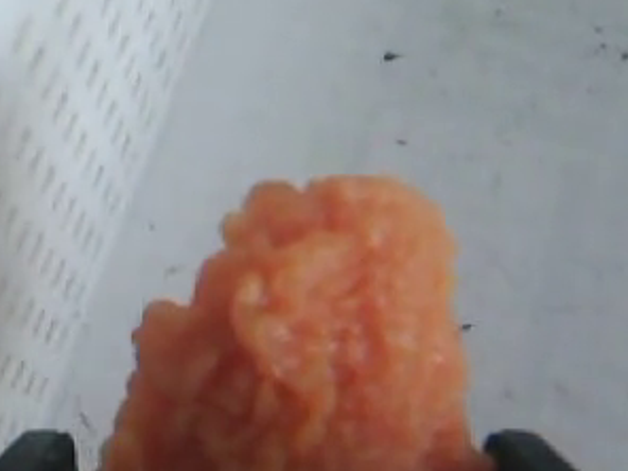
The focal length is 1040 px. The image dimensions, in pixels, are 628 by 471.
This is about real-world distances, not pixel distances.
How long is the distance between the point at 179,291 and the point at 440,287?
102 mm

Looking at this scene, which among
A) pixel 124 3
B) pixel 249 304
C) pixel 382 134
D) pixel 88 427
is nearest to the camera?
pixel 249 304

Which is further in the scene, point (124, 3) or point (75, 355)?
point (75, 355)

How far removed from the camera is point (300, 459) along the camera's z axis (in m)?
0.097

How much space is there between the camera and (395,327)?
0.338ft

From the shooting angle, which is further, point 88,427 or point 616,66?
point 616,66

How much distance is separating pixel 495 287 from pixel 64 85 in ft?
0.312

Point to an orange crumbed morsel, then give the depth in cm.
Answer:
(278, 363), 9.8 cm

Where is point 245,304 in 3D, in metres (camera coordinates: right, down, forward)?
(-0.007, 0.007, 0.100)

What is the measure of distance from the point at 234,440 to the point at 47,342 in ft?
0.317

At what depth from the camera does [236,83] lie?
0.712ft

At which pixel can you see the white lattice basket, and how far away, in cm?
(618,24), 22.4 cm

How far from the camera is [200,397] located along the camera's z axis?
99mm

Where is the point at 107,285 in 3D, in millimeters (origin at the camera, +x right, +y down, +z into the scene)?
(-40, 10, 203)

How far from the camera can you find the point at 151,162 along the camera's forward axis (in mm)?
211

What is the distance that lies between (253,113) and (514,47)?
57mm

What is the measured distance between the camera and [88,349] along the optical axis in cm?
19.9

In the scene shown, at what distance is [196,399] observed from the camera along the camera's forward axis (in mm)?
99

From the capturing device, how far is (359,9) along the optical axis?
0.223 m
